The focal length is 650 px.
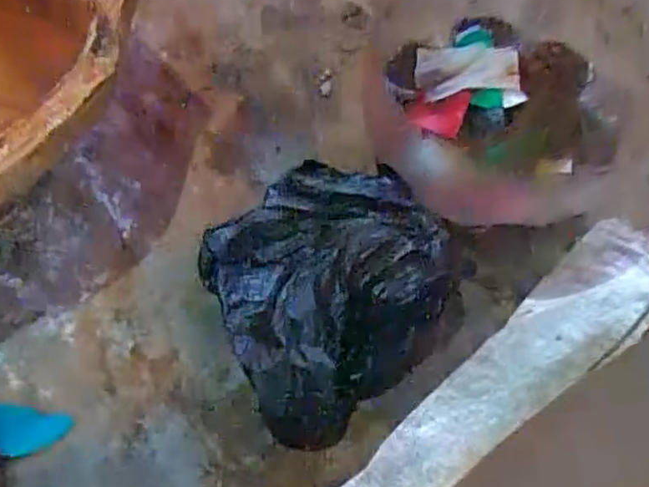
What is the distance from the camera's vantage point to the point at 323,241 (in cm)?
54.9

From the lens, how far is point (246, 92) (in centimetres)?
65.6

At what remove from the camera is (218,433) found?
524 mm

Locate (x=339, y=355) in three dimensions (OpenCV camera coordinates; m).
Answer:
(0.011, 0.092, 0.527)

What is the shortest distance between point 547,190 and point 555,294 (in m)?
0.10

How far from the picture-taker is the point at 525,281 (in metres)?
0.57

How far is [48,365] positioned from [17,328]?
4.4 centimetres

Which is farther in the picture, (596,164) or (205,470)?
(596,164)

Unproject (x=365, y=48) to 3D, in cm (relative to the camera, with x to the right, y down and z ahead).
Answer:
(3.6, -18.1, 62.1)

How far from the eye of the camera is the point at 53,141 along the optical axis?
585 mm

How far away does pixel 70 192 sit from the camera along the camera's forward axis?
0.59m

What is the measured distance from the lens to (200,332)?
0.54 metres

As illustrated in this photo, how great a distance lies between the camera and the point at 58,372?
1.775ft

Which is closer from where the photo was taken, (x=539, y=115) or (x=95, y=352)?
(x=95, y=352)

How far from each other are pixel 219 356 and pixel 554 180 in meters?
0.33

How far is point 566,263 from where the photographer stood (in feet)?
1.89

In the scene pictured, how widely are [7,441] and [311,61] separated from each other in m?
0.45

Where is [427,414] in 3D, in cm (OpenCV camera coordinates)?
(8.3, 14.1, 53.2)

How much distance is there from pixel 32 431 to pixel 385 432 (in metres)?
0.29

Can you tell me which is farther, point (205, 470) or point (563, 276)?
point (563, 276)

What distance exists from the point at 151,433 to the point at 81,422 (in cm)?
6.1
